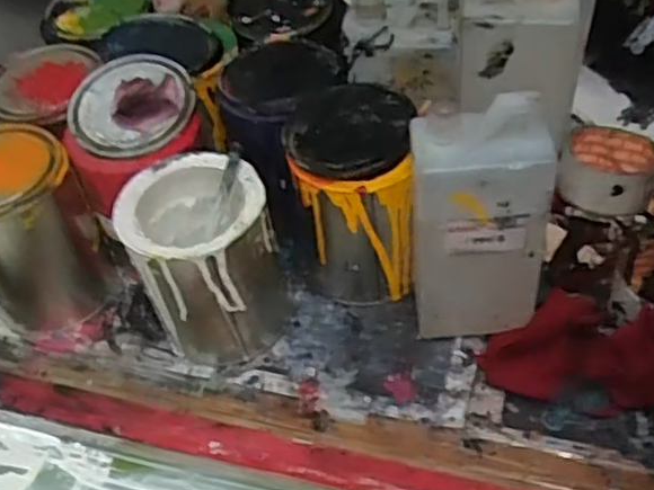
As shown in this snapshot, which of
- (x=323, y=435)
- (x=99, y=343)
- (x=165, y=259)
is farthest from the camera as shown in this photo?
(x=99, y=343)

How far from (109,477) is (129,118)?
0.28 m

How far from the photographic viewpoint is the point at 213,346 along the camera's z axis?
2.088 ft

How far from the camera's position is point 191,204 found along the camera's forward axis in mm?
641

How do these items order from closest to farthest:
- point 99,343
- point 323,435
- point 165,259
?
1. point 165,259
2. point 323,435
3. point 99,343

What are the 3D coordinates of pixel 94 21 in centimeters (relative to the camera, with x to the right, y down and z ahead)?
(-21.5, -20.6, 72.6)

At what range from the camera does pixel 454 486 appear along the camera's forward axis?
1.702ft

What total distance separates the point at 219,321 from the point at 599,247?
0.33 meters

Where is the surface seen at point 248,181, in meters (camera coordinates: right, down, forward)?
(-0.059, -0.048, 0.586)

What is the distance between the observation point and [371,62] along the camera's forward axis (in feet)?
1.98

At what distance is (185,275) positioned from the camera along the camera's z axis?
0.55m

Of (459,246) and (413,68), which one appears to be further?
(413,68)

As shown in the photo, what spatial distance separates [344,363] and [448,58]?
258 mm

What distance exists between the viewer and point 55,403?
0.58m

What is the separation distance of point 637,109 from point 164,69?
1.581 ft

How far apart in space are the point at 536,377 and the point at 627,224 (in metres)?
0.18

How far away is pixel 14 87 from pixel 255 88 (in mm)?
215

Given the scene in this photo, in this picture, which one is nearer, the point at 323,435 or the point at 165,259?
the point at 165,259

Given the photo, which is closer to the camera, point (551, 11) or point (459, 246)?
point (459, 246)

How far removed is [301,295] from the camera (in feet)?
2.23

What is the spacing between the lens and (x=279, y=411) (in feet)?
1.99

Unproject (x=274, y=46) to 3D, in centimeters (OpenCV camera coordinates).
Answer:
(-4.6, -17.4, 67.9)

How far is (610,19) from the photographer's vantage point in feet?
2.52
